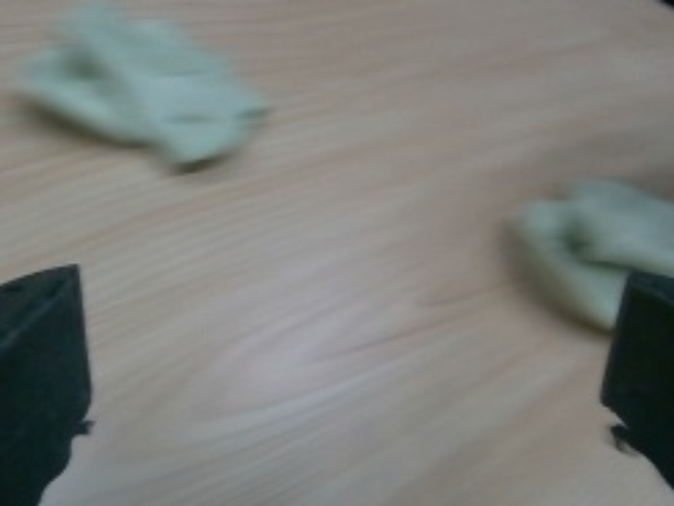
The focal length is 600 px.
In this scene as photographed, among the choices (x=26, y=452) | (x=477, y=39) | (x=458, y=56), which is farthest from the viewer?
(x=477, y=39)

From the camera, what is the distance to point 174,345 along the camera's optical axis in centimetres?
17.7

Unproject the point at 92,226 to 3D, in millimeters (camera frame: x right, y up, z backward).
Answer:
(-85, 9, -201)

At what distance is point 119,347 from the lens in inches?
6.72

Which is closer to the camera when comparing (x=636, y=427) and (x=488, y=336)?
(x=636, y=427)

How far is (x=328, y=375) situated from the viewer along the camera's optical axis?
0.183m

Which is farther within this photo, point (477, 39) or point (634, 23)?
point (634, 23)

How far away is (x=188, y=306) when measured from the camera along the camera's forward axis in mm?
188

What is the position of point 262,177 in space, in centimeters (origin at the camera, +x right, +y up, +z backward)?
(-3.1, 3.0, -24.2)

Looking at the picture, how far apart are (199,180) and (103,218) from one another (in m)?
0.042

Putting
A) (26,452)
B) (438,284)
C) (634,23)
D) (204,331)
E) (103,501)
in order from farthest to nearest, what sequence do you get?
(634,23) → (438,284) → (204,331) → (103,501) → (26,452)

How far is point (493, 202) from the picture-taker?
0.879 feet

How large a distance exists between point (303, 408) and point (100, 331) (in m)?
0.065

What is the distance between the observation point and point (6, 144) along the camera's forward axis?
21.9 centimetres

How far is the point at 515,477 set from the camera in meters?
0.174

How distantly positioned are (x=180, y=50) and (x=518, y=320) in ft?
0.603

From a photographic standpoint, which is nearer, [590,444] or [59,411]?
[59,411]

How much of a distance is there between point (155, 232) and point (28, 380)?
138 mm

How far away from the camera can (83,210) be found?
205mm

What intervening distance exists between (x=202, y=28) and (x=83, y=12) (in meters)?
0.075

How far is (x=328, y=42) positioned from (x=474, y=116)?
9.1cm

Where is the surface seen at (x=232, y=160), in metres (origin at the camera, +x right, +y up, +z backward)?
(-0.043, 0.038, -0.245)

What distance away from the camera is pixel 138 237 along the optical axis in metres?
0.203
